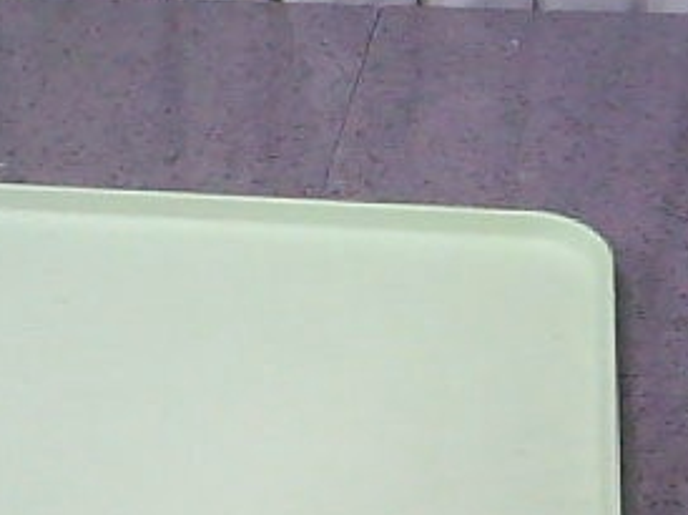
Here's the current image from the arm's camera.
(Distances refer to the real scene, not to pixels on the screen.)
What is the direct line distance between the point at (48,194) and the point at (613,46)? 31.7cm
I'd like to know how much farther the point at (613,46) is than the point at (603,506) from where the camera is. 28.5cm
depth check: the point at (443,453) vs the point at (345,76), which is farther the point at (345,76)
Now find how far the point at (556,169) is from the point at (443,453). 20.0cm
How do the point at (556,169) and the point at (202,305) compare, which is closer to the camera? the point at (202,305)
What's the depth to the point at (48,194)? 54.8cm
